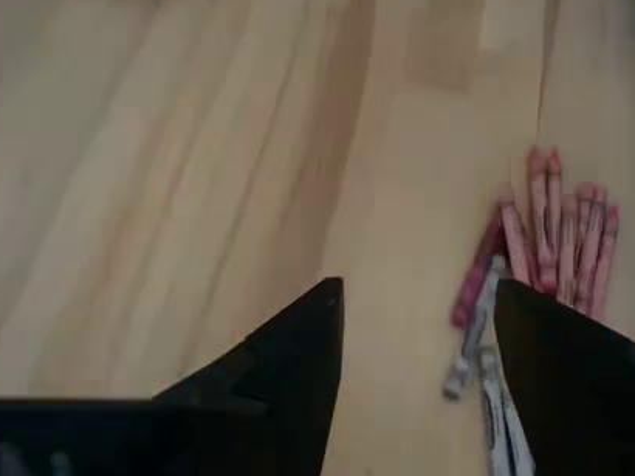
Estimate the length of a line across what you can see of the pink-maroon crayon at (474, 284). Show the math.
Physical size ≈ 6.4 cm
Edge pixels: (456, 326), (501, 224)
Size in pixels = √((501 − 456)² + (326 − 224)²) = 111 px
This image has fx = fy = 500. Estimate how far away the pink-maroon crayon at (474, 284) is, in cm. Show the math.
Depth = focal length × physical size / size in pixels = 500 × 6.4 / 111 = 28.8 cm
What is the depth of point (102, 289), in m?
0.26
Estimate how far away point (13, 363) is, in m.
0.24
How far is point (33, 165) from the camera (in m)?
0.28
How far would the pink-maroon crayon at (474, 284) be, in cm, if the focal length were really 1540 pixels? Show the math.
Depth = focal length × physical size / size in pixels = 1540 × 6.4 / 111 = 88.8 cm
